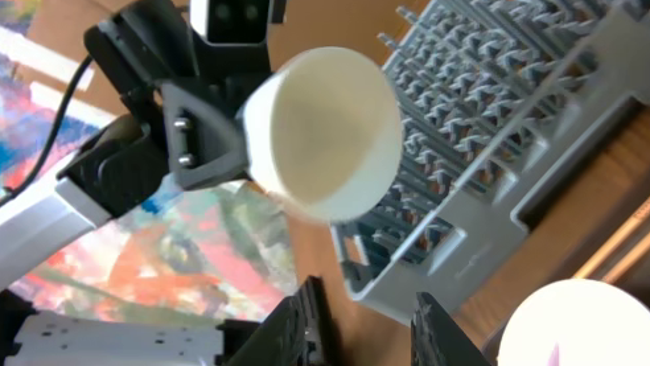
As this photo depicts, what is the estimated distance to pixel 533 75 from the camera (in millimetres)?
469

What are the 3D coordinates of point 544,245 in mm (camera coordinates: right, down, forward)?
(204, 57, 385)

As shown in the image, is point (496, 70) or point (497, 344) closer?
point (497, 344)

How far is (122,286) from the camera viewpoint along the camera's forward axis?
44.34 inches

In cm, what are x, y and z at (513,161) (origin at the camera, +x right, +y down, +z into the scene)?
(17.0, -1.9, 37.6)

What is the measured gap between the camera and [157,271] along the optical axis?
1.12 meters

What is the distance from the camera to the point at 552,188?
0.39m

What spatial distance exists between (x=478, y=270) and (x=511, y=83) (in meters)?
0.23

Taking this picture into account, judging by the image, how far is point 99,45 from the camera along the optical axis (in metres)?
0.30

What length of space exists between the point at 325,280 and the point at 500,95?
39.7 centimetres

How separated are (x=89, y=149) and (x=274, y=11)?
0.595ft

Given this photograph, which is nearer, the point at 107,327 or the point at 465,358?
the point at 465,358

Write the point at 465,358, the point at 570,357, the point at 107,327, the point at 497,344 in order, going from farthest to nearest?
the point at 107,327, the point at 497,344, the point at 570,357, the point at 465,358

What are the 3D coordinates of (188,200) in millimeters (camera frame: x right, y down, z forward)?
(-323, 40, 1040)

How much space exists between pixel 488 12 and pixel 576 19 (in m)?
0.14

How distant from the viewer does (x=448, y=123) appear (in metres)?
0.56

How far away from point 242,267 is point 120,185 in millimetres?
850

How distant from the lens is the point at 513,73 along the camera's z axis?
494 mm

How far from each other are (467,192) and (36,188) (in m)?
0.35

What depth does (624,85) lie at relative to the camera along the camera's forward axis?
0.34 m

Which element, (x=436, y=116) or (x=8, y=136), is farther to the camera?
(x=8, y=136)

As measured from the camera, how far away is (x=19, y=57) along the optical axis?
82.9 centimetres

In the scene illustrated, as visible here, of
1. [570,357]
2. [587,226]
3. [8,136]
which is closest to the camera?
[570,357]
